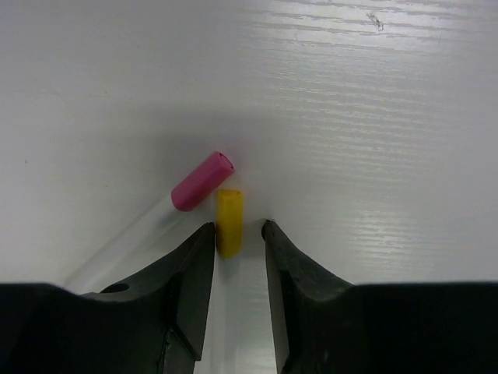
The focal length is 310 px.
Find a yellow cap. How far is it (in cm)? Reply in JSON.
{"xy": [230, 199], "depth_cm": 13.8}
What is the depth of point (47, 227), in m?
0.154
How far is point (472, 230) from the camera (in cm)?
14.3
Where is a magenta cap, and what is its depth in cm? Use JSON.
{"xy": [210, 174], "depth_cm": 13.6}
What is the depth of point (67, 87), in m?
0.132
